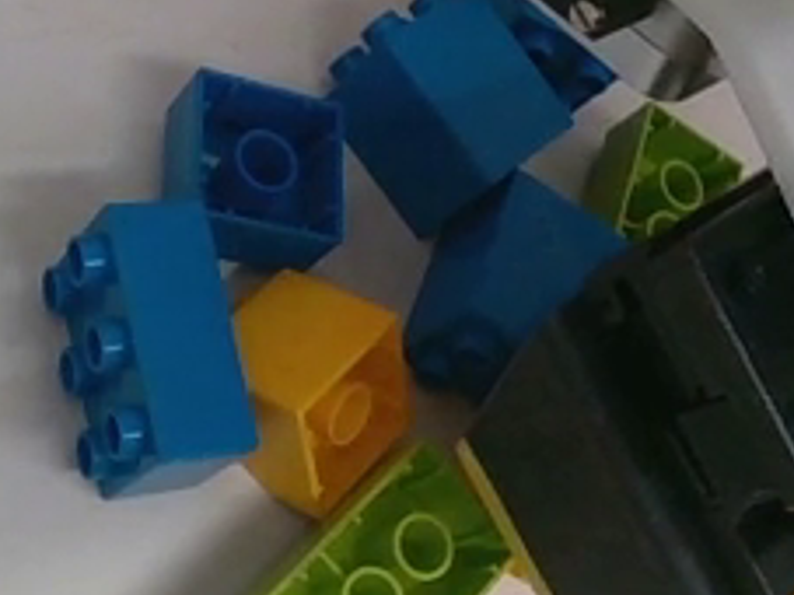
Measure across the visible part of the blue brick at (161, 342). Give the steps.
Physical size ≈ 3.3 cm
Endpoints: (60, 365), (231, 328)
Size in the image = √((231 - 60)² + (365 - 328)²) = 175 px
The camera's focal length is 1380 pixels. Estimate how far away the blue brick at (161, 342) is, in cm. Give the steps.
Depth = focal length · physical size / size in the image = 1380 · 3.3 / 175 = 26.0 cm
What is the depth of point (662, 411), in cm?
22.6
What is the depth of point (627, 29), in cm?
21.9
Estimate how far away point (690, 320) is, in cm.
19.8
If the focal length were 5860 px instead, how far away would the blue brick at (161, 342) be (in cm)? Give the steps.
Depth = focal length · physical size / size in the image = 5860 · 3.3 / 175 = 110.5 cm
